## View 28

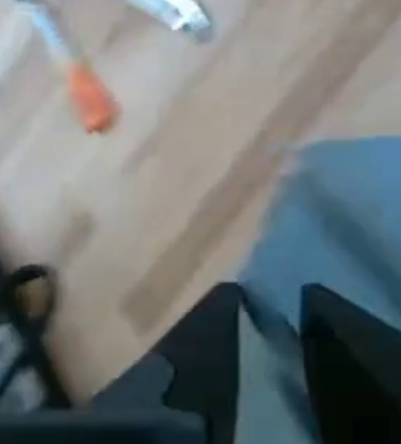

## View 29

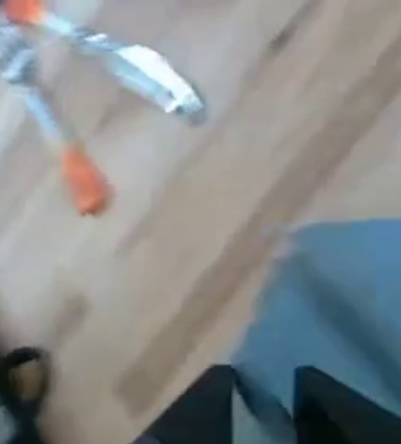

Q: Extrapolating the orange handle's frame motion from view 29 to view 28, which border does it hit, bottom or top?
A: top
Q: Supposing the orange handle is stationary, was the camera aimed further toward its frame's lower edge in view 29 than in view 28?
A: no
